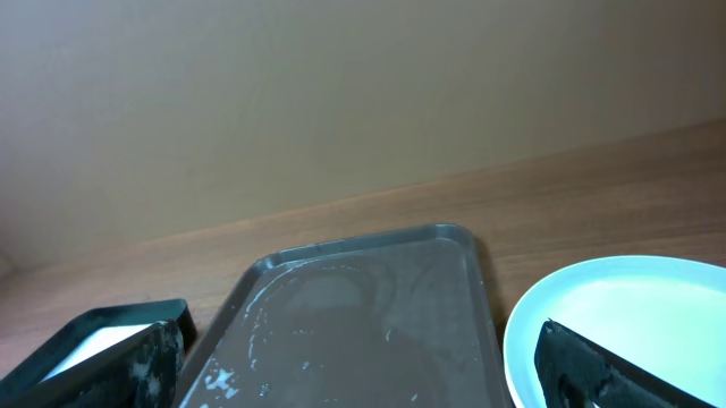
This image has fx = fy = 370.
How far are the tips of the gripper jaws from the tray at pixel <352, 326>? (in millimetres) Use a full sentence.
Right now, the tray at pixel <352, 326> is 281 millimetres from the gripper tips.

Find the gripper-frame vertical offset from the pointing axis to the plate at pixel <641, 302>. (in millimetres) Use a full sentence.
The up/down offset of the plate at pixel <641, 302> from the tool axis, in gripper coordinates, is 113 millimetres down.

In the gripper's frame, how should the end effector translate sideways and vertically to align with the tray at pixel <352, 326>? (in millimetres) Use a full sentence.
The alignment correction needed for the tray at pixel <352, 326> in the tool frame is 9 millimetres left and 191 millimetres down.

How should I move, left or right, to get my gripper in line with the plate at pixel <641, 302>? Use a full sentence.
To grasp the plate at pixel <641, 302>, the jaws have to slide right.

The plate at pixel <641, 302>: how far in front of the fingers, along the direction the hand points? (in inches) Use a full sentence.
The forward offset of the plate at pixel <641, 302> from the gripper's fingertips along the approach axis is 5.9 inches.

